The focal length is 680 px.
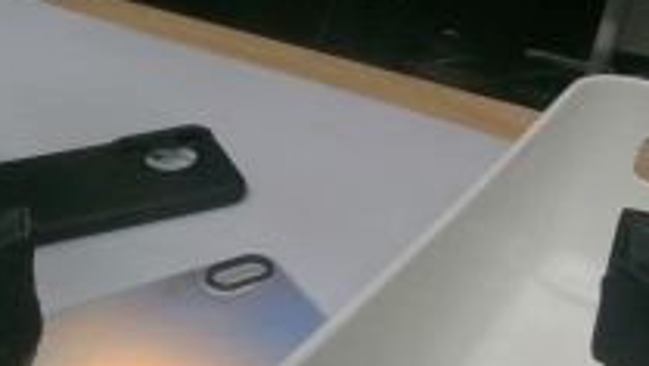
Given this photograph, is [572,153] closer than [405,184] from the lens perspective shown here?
Yes

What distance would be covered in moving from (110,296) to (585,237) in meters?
0.220

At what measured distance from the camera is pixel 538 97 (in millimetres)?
1989

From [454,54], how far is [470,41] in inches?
9.93

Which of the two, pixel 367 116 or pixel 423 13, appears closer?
pixel 367 116

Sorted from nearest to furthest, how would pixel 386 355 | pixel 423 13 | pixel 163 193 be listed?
pixel 386 355
pixel 163 193
pixel 423 13

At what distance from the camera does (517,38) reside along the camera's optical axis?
181.3 centimetres

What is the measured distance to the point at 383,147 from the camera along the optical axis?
0.428 meters

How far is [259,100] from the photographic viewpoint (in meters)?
0.473

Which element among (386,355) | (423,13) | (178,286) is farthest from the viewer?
(423,13)

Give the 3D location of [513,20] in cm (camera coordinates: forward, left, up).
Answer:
(180.5, -47.7, 41.5)

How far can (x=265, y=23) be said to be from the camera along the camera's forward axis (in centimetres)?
163.2

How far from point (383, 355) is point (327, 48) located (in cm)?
151.7

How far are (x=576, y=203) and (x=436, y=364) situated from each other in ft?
0.389

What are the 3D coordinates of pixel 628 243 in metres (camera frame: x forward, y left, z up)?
(0.086, -0.037, -0.007)

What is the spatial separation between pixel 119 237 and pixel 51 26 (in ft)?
1.081

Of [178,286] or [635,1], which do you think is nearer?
[178,286]

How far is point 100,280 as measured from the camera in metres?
0.303

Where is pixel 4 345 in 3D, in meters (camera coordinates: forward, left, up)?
(0.080, 0.040, -0.021)

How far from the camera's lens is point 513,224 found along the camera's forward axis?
26.6 centimetres

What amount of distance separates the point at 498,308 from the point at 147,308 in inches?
5.90

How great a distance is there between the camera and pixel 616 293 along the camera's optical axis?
0.088m

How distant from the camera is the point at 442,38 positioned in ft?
7.589
